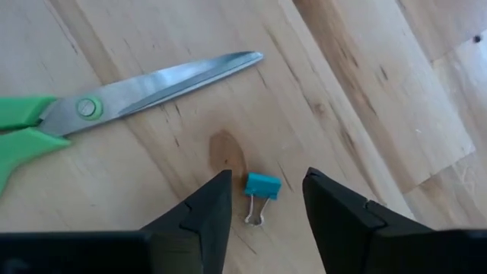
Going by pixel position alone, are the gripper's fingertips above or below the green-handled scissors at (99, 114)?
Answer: Below.
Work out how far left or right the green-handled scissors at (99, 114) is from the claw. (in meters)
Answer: Left 0.076 m.
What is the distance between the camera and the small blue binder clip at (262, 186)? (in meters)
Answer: 0.115 m.
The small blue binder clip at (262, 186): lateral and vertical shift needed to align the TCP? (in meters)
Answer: Left 0.004 m / down 0.006 m.
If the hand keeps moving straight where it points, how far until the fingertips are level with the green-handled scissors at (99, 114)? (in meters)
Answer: 0.009 m.
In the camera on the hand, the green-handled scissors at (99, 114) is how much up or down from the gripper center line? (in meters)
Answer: Up 0.027 m.
